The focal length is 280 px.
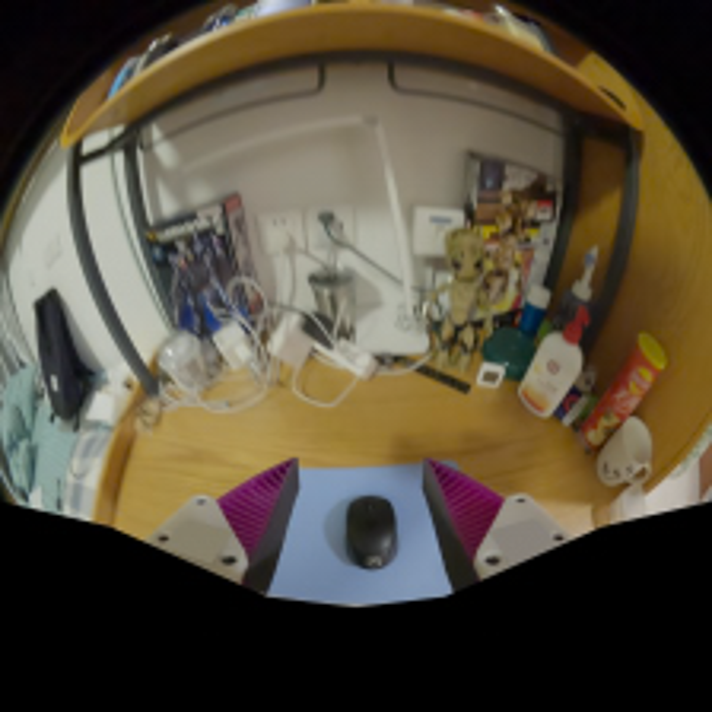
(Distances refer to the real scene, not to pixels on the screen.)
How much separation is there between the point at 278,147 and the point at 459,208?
35.3 centimetres

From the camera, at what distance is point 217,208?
0.366 m

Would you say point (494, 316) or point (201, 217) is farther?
point (494, 316)

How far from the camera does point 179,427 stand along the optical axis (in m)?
0.416

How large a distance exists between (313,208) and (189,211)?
0.230m

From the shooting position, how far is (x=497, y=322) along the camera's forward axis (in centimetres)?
54.9

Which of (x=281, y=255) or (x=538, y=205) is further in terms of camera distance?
(x=281, y=255)

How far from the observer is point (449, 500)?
0.109m

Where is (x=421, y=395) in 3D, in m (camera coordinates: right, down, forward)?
(0.106, 0.067, 0.448)

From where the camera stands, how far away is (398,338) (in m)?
0.526

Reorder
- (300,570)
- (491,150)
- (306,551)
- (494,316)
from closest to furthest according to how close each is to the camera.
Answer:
(300,570) → (306,551) → (491,150) → (494,316)

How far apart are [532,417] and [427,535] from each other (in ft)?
0.868

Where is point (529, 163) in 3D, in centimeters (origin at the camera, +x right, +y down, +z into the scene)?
(34.3, -38.0, 36.3)

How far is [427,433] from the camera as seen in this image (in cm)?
39.6

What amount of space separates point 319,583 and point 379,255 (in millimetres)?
551

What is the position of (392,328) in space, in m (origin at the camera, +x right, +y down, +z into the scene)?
(0.071, -0.052, 0.545)

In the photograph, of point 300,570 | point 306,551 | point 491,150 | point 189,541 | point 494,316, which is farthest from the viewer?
point 494,316

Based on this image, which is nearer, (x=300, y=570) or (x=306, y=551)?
(x=300, y=570)

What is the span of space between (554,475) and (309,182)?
0.634 meters

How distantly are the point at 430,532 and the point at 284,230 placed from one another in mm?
541

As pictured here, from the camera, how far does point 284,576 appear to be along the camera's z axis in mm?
247

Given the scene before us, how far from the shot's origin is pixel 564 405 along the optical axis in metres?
0.378

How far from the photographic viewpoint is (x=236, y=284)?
0.472 metres
